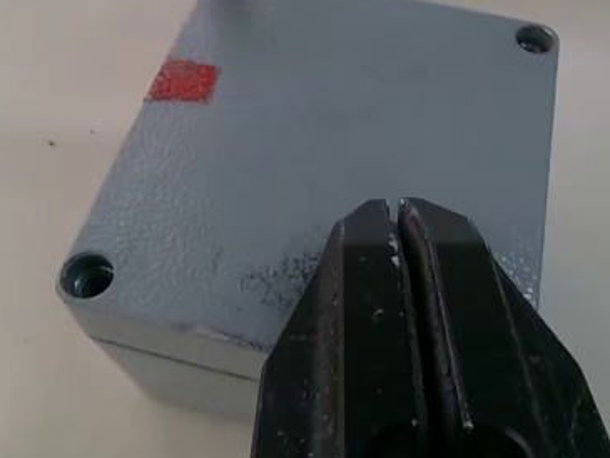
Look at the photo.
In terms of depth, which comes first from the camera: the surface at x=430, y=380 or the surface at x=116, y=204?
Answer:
surface at x=430, y=380
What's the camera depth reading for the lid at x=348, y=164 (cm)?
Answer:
11
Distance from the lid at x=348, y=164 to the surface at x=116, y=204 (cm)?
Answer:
4
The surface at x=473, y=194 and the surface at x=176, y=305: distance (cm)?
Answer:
5
